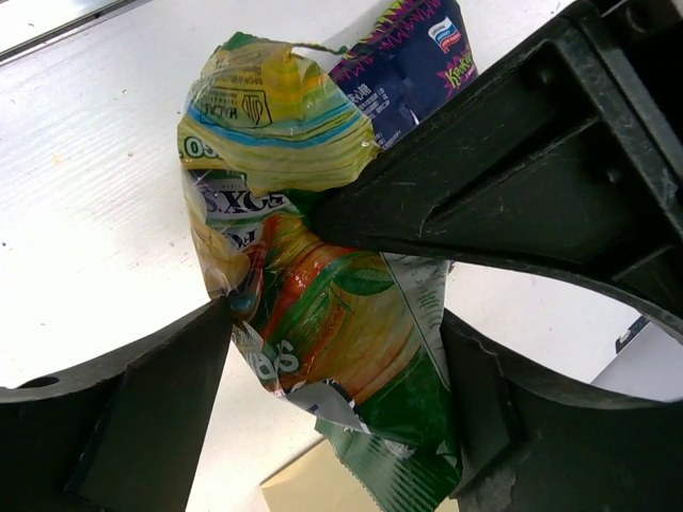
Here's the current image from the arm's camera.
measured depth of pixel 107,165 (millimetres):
263
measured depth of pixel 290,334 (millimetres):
126
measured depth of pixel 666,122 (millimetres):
92
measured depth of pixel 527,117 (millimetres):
108
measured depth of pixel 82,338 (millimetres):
286
